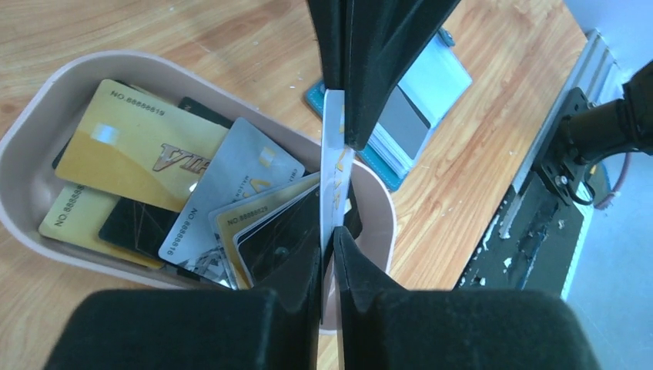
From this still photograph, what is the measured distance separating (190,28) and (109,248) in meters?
0.149

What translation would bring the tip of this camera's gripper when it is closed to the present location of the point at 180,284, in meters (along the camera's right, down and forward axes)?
(-0.072, 0.027, 0.008)

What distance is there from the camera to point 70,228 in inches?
5.92

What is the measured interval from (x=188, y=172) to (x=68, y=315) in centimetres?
8.7

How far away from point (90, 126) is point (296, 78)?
0.457 feet

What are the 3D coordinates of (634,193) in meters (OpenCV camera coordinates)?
(0.468, 0.008, 0.508)

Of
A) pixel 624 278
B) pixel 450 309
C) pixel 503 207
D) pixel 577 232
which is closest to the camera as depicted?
pixel 450 309

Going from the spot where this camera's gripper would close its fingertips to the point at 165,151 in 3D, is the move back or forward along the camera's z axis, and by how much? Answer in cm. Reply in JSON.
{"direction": "forward", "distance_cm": 2.1}

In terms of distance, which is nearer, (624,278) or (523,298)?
(523,298)

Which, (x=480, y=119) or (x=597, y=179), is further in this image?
(x=597, y=179)

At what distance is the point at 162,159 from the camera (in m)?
0.169

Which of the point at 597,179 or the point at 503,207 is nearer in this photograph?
the point at 503,207

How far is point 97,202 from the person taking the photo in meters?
0.156

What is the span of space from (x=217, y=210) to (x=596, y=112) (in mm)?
448

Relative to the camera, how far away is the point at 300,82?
25.1 centimetres

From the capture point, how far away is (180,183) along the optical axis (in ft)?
0.560

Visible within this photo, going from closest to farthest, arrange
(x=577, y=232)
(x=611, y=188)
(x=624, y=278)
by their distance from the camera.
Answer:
1. (x=577, y=232)
2. (x=624, y=278)
3. (x=611, y=188)

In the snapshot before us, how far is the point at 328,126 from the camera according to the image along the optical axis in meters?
0.124

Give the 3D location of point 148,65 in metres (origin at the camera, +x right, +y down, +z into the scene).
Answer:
(-0.091, -0.061, 0.163)

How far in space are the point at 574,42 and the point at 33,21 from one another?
672 mm

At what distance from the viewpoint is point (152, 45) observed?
0.204 meters

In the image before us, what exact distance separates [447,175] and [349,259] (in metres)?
0.234

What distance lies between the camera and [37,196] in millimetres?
153

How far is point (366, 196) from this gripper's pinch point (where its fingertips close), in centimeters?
7.9

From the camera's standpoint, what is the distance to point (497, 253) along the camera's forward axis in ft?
1.050

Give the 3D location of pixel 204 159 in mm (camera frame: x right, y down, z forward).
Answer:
(-69, -16, 180)

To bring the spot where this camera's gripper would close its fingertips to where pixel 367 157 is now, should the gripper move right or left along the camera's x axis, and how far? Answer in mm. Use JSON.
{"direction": "right", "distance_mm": 28}
